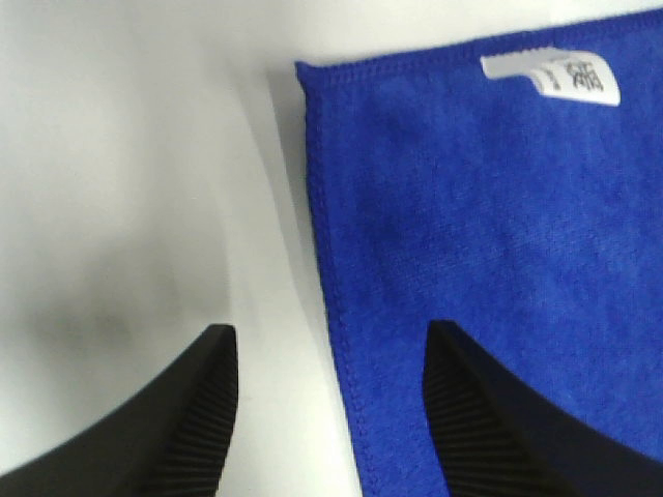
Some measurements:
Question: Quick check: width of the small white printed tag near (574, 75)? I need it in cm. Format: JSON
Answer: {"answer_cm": 1.6}

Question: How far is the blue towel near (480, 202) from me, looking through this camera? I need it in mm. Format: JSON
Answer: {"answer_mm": 163}

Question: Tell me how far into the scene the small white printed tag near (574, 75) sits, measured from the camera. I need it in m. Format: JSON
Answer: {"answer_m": 0.160}

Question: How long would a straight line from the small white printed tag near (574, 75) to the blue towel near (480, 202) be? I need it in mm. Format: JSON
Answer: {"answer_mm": 48}

